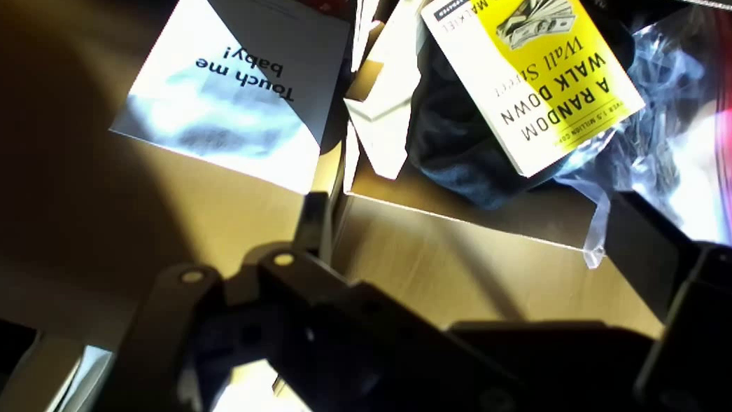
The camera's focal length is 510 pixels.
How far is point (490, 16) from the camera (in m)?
0.535
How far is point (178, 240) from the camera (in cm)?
57.7
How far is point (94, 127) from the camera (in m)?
0.609
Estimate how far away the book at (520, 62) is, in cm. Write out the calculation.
True size ≈ 13.9 cm
Opposite edges: (470, 94), (590, 19)
Size in the image = √((590 - 470)² + (94 - 19)²) = 142 px
Depth = focal length × true size / size in the image = 510 × 13.9 / 142 = 49.9 cm
